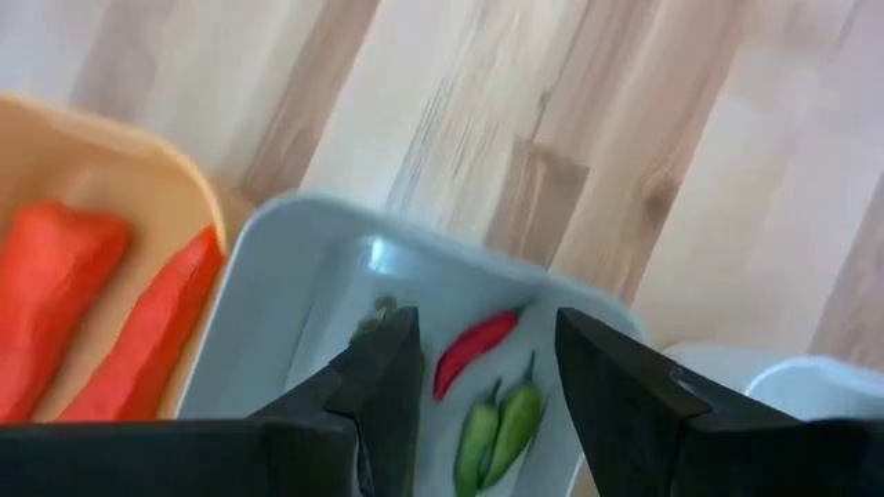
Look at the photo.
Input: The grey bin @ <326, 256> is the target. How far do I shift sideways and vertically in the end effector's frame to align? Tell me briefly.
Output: Shift 69mm left and 21mm down.
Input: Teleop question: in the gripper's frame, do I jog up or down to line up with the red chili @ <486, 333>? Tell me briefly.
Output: You'd move down.
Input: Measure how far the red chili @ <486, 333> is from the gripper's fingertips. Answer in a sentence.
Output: The distance separating the red chili @ <486, 333> from the fingertips is 107mm.
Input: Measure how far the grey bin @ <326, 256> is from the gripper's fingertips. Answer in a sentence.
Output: The distance separating the grey bin @ <326, 256> from the fingertips is 131mm.
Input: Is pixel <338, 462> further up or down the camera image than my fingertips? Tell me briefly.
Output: Pixel <338, 462> is further down in the camera image.
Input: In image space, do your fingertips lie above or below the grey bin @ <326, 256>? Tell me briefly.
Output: The fingertips appear below the grey bin @ <326, 256> in the 2D image.
